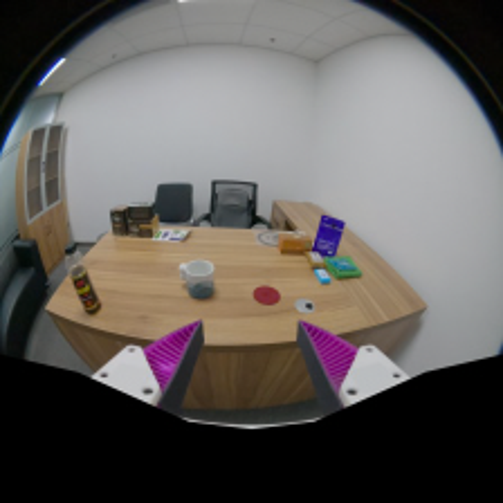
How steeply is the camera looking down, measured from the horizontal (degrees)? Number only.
29
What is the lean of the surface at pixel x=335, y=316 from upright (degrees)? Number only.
90
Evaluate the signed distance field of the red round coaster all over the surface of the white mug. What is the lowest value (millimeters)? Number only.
134
